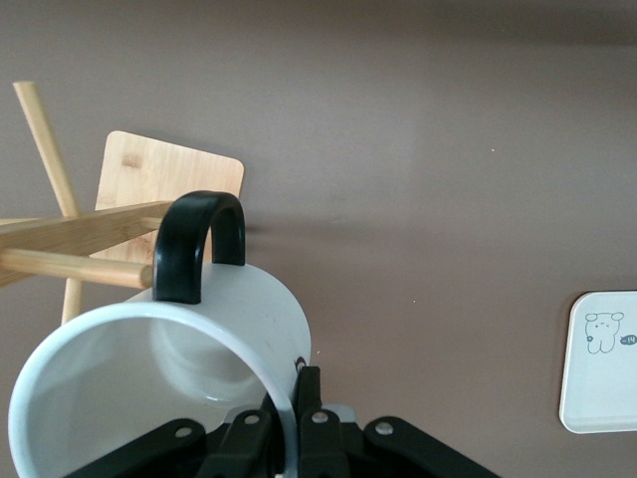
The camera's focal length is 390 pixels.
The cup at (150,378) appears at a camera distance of 18.5 cm.
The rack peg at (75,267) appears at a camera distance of 17.0 cm.
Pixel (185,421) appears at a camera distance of 11.3 cm.
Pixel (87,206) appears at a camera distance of 45.9 cm.
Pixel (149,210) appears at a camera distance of 36.2 cm.
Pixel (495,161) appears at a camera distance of 50.1 cm.
